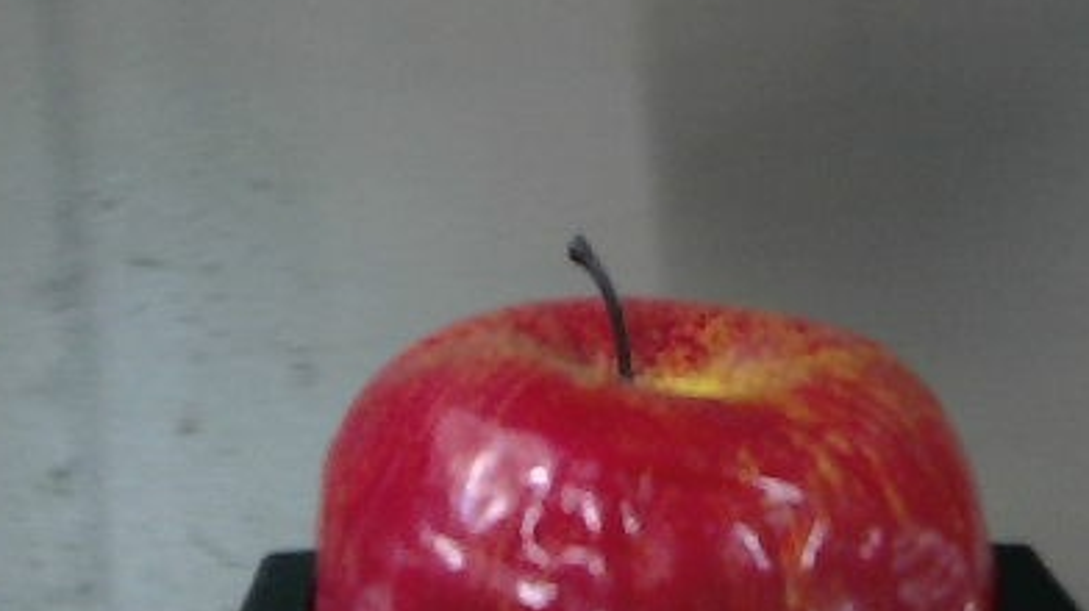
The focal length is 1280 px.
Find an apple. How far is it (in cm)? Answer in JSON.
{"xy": [657, 548], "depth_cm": 11.8}
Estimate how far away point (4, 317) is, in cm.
26.1
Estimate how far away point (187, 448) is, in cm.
26.1
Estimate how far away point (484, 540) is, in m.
0.122
